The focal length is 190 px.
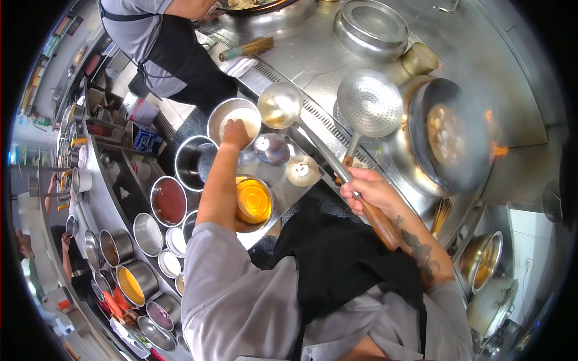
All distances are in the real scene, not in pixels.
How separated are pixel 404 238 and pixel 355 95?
0.55 meters

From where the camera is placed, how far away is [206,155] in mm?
619

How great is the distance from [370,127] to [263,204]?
47.9 cm

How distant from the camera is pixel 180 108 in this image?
1418 mm

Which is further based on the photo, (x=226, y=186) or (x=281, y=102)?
(x=281, y=102)

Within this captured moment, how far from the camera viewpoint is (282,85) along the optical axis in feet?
1.69

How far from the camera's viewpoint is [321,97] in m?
0.68

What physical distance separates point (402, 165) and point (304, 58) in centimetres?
60.6

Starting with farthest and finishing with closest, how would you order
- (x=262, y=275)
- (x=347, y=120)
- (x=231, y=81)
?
(x=231, y=81)
(x=347, y=120)
(x=262, y=275)

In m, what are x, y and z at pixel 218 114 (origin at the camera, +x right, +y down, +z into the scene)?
(-0.238, -0.228, 0.543)

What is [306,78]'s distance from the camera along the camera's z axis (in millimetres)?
674

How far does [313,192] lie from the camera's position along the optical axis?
1.43m

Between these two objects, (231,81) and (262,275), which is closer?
(262,275)

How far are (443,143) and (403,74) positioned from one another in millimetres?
378

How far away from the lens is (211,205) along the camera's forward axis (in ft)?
1.18

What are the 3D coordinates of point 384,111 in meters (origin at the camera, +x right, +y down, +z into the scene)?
(0.361, -0.278, 0.607)

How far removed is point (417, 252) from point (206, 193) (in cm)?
45.8

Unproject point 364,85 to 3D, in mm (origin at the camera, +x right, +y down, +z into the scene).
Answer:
(284, -379, 598)

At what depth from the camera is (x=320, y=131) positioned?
0.68m

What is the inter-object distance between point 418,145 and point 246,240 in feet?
2.40

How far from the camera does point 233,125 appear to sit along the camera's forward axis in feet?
1.76

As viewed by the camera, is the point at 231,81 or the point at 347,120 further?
the point at 231,81

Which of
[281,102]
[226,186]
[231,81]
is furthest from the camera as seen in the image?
[231,81]
